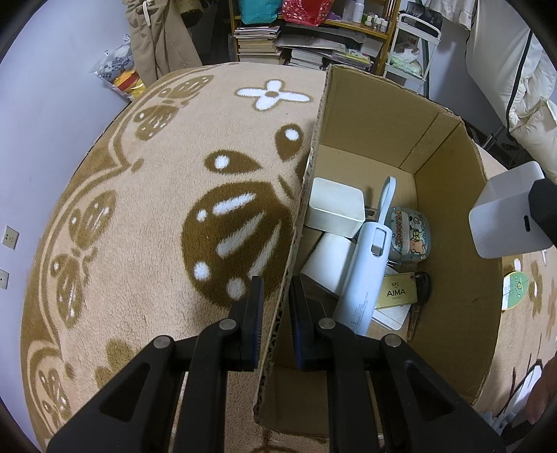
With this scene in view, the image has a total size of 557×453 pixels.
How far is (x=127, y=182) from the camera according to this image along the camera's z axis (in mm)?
230

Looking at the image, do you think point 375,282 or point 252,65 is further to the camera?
point 252,65

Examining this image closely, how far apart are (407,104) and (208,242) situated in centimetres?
22.8

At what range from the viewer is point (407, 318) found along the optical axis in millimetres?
169

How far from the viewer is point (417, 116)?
153 millimetres

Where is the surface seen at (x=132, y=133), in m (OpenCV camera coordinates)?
(-0.240, -0.157, 0.278)

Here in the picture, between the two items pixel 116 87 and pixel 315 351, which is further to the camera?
pixel 116 87

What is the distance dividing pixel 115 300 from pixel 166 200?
4.93 inches

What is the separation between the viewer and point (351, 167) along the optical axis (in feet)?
0.745

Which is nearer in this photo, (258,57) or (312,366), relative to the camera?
(312,366)

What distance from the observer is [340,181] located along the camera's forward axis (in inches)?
8.61

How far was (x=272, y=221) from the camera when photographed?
0.202 m

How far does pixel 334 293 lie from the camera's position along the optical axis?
0.168 metres

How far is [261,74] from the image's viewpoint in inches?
12.70

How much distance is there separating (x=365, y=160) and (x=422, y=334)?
20.1 centimetres

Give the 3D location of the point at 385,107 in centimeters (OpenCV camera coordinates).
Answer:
(10.4, -11.3, 16.1)

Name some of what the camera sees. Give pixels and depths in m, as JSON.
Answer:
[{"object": "gold AIMA card", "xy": [397, 291], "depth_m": 0.164}, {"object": "white square tub", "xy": [336, 206], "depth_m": 0.175}, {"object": "strap", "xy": [383, 200], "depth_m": 0.159}, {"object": "cartoon tin", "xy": [409, 233], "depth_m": 0.175}, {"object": "open cardboard box", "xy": [453, 216], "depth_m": 0.146}]

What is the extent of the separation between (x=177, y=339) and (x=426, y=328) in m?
0.229
